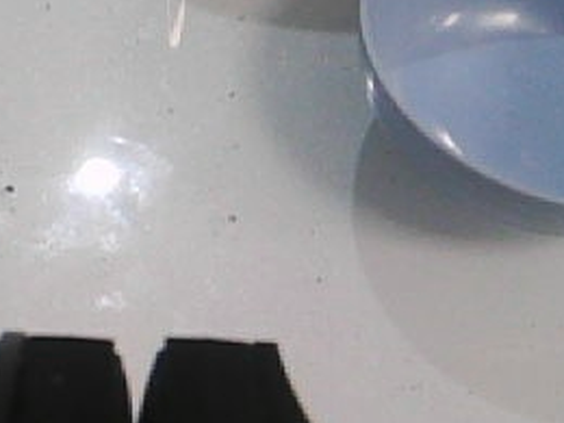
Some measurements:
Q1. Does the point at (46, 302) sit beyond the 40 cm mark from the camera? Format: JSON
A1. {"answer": false}

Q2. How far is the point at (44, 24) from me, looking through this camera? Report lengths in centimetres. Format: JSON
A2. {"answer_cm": 40.2}

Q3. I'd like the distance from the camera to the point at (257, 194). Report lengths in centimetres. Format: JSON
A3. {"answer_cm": 37.4}

